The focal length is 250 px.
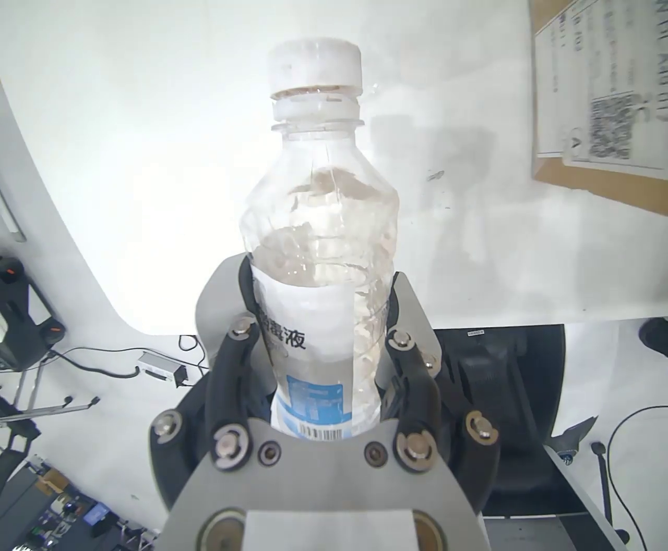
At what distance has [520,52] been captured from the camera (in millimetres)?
150

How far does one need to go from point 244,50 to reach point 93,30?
16.6 centimetres

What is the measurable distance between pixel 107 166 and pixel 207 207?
0.425ft

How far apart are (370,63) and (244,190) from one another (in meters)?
0.15

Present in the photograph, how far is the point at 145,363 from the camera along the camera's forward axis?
1382mm

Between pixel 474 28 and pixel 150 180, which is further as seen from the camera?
pixel 150 180

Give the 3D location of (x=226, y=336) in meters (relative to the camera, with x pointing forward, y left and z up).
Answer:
(0.087, 0.034, -0.021)

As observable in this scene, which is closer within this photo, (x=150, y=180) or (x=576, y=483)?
(x=150, y=180)

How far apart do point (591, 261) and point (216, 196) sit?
0.35m

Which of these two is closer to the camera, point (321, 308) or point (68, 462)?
point (321, 308)

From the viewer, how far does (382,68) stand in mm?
175

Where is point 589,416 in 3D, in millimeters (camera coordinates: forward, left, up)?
(579, -686, -358)

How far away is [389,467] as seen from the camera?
55 millimetres

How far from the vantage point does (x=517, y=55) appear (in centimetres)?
15.1

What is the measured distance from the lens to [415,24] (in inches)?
6.27

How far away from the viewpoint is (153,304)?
33.8 centimetres

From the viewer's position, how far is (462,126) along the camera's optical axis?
17.8 cm
